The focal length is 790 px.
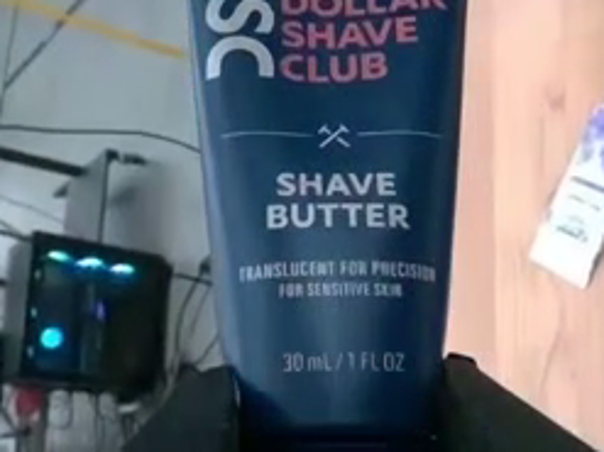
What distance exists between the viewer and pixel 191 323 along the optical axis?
2537 millimetres

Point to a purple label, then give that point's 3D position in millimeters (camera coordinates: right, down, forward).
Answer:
[590,177], at (132, -22, 370)

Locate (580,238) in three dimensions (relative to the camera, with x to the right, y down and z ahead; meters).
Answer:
(0.130, 0.006, 0.376)

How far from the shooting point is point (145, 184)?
121.53 inches

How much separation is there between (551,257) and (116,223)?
3.000 m

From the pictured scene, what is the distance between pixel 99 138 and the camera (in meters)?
3.589

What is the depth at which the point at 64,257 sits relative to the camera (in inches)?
102.45

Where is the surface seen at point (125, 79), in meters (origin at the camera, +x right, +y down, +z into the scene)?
(-0.781, -0.646, 3.489)

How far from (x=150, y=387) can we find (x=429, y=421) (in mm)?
2650

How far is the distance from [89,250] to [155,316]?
0.320 metres

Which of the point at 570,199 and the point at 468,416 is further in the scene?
the point at 570,199

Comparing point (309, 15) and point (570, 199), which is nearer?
point (309, 15)

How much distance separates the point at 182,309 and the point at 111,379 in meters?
0.329

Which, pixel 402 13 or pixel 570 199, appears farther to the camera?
pixel 570 199

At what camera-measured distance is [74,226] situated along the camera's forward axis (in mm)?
3314

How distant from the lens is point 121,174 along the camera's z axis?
3.307 m

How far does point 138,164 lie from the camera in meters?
3.172

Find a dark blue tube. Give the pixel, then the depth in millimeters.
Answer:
(326,169), 105 millimeters

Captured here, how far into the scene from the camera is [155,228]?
2.921 meters
